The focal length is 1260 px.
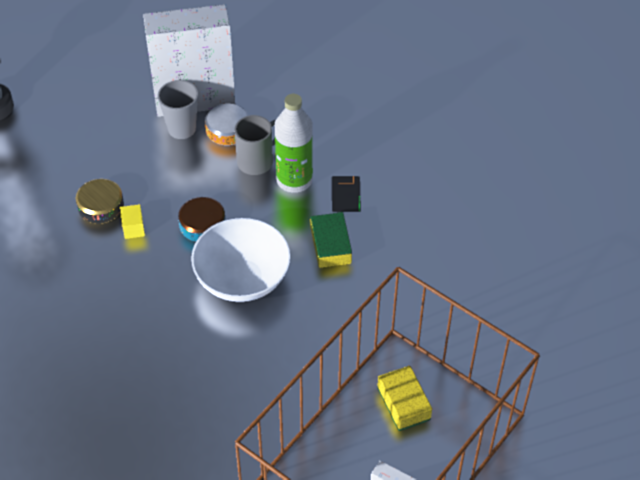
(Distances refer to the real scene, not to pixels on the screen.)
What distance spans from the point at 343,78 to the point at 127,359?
76.4 cm

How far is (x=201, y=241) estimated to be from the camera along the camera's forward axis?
2.232 metres

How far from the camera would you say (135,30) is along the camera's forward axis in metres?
2.632

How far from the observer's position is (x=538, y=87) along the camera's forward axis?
8.323 ft

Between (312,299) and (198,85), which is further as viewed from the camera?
(198,85)

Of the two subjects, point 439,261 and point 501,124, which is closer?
point 439,261

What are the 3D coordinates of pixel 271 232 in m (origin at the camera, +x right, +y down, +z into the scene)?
(-0.086, -0.013, 2.248)

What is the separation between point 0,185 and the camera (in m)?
2.376

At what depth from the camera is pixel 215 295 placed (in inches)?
87.63

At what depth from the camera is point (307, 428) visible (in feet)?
6.760

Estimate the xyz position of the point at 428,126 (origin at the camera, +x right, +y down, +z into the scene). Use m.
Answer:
(0.212, -0.222, 2.472)

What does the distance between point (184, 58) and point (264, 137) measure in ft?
0.690

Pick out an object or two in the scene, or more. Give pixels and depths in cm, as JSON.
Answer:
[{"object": "bottle", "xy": [294, 146], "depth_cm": 226.6}, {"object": "sponge", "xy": [404, 398], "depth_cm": 205.9}]

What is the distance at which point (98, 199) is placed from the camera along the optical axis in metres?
2.312

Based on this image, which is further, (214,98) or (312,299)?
(214,98)

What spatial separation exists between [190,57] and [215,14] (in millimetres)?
94

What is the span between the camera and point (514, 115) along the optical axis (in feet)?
8.170

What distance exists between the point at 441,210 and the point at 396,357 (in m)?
0.334
